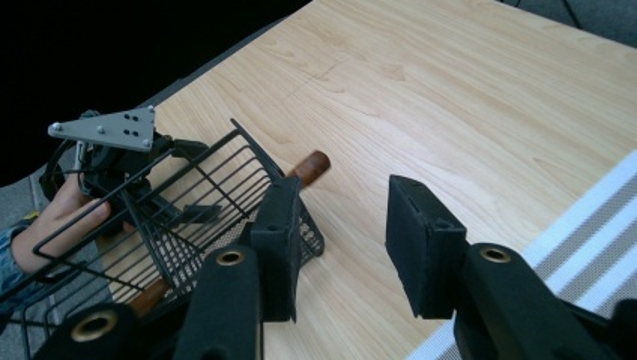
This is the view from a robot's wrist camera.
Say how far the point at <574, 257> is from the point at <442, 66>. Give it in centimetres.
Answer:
My estimate is 25.2 cm.
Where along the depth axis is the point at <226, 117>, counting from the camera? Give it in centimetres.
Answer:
Close to 44.6 cm.
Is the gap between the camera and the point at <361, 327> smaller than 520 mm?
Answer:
yes
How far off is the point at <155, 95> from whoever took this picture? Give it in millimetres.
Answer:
It's about 1316 mm away.
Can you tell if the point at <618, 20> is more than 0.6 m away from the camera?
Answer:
yes
